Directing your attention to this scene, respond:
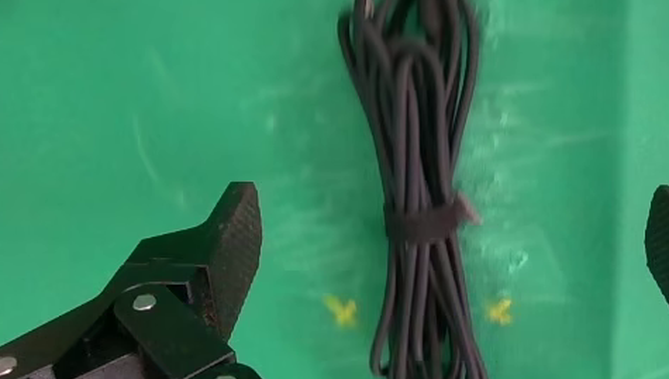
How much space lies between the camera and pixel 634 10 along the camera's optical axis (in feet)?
0.654

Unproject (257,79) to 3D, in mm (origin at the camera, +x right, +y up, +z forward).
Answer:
(-28, 41, 231)

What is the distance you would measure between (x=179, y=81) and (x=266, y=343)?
11.1 cm

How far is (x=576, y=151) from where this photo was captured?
0.217 metres

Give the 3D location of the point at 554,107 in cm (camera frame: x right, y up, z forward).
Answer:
(8.0, 3.0, 21.4)

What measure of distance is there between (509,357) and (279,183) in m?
0.116

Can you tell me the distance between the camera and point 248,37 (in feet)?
0.742

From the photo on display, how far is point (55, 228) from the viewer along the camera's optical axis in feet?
0.856

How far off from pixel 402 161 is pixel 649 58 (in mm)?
96

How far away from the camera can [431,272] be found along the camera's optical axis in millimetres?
228

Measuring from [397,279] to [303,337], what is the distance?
5.3 centimetres

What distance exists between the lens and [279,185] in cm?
24.1

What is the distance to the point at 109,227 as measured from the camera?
0.845ft

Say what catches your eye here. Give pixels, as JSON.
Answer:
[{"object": "data cable", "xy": [423, 214]}]

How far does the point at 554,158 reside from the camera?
21.9 cm
